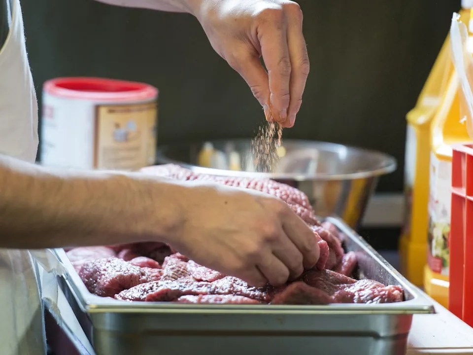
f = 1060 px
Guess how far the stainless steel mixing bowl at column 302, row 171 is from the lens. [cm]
Around 139.8 centimeters.
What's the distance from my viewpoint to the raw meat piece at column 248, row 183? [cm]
I'd estimate 111.4 centimeters.
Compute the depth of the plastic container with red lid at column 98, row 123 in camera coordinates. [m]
1.335 meters, roughly.
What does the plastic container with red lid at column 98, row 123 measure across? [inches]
Roughly 5.7 inches.
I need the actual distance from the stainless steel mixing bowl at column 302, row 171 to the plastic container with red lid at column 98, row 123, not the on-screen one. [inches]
Looks like 10.8 inches.
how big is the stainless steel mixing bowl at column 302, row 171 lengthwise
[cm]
About 30.1 centimeters.
